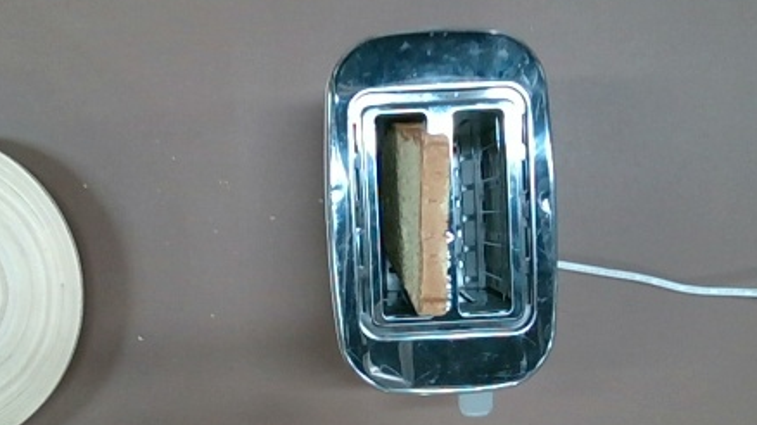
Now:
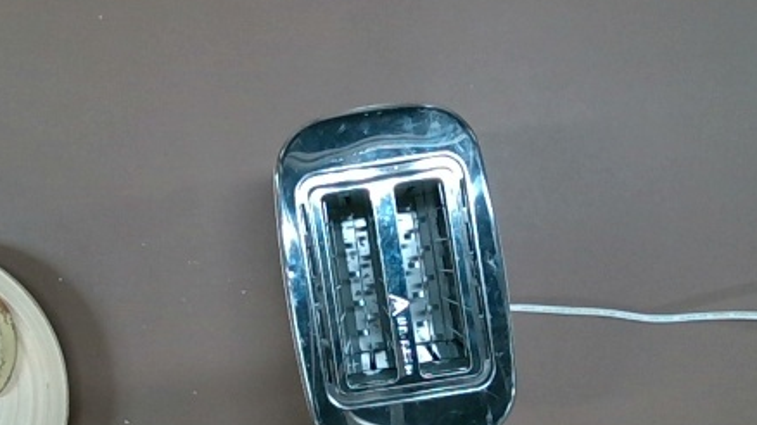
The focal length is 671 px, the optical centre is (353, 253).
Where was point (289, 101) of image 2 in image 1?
[340, 24]
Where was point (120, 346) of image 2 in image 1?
[140, 261]
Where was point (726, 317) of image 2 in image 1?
out of view
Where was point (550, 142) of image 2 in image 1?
[607, 95]
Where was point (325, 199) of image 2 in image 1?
[378, 120]
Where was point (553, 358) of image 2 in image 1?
[583, 319]
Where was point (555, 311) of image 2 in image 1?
[591, 271]
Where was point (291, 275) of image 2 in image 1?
[334, 196]
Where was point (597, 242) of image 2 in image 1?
[642, 205]
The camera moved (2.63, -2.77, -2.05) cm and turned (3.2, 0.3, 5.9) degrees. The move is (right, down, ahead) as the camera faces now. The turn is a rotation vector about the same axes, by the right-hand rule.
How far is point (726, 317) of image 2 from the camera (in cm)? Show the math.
In image 1: out of view, so can't triangulate
Estimated depth ~ 64.7 cm
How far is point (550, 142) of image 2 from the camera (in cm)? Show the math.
In image 1: (607, 95)
Lens distortion: small
Without the rotation = (607, 95) rotated by (-3.2, -0.3, -5.9) degrees = (584, 110)
Disparity in x = 584 - 550 = 34 px
Pixels from centre = 584 - 353 = 231 px
Depth = (focal length * move right - pixels from centre * move ahead) / disparity = (671 * 2.63 - 231 * (-2.05)) / 34 = (1764.73 - (-473.55)) / 34 = 2238.28 / 34 = 65.8 cm
